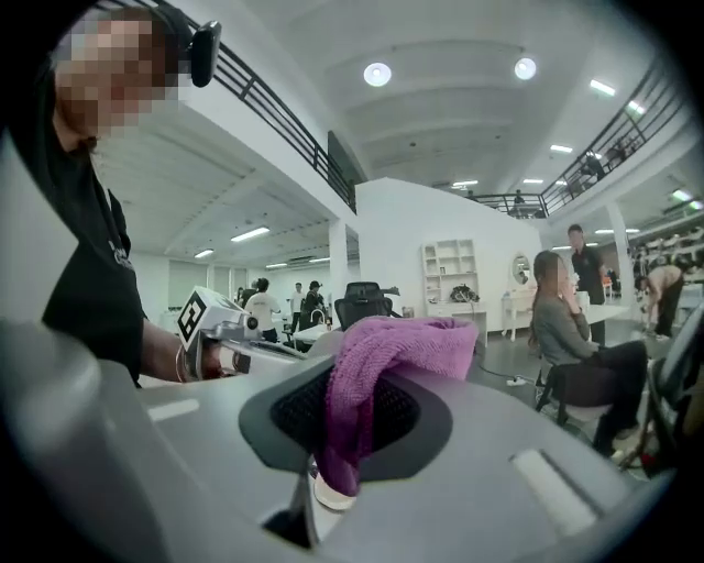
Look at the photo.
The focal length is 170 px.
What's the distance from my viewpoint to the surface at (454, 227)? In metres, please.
roughly 2.916 m
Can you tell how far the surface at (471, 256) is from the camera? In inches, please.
roughly 105.5 in
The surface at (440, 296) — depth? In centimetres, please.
roughly 280.5 cm
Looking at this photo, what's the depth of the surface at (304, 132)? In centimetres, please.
roughly 209.5 cm
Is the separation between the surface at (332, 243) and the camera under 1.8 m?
no
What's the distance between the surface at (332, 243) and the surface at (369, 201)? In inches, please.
roughly 61.2 in
